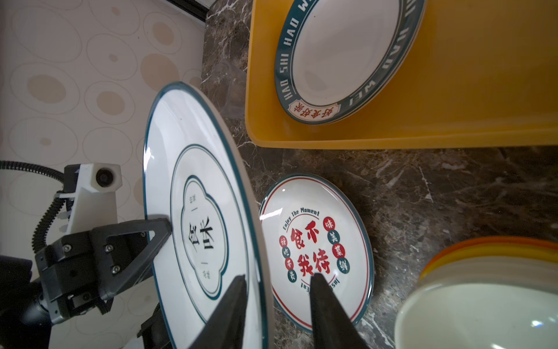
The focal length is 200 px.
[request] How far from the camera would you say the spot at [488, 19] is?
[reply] The depth is 163 mm.
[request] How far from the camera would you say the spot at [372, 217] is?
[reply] The depth is 228 mm.
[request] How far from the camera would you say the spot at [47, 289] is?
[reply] The depth is 170 mm.
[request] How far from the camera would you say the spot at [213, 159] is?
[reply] The depth is 121 mm.
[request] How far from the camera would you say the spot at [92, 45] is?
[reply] The depth is 491 mm.
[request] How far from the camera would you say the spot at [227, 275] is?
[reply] The depth is 125 mm.
